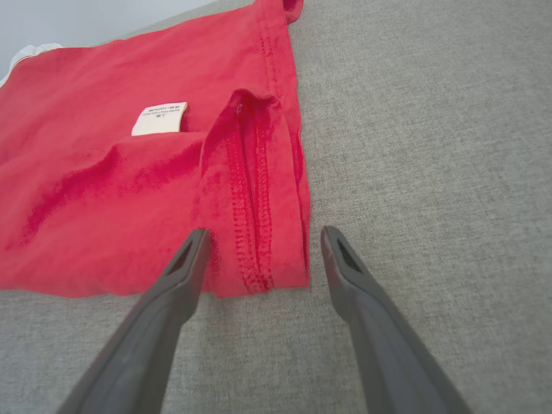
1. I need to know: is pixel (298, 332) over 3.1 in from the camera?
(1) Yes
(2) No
1
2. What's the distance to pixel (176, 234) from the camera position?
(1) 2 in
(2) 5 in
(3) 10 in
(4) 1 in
2
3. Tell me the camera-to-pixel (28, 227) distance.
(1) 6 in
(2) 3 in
1
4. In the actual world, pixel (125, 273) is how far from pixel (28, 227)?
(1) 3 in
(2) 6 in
1
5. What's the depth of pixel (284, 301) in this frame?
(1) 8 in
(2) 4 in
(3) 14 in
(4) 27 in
2
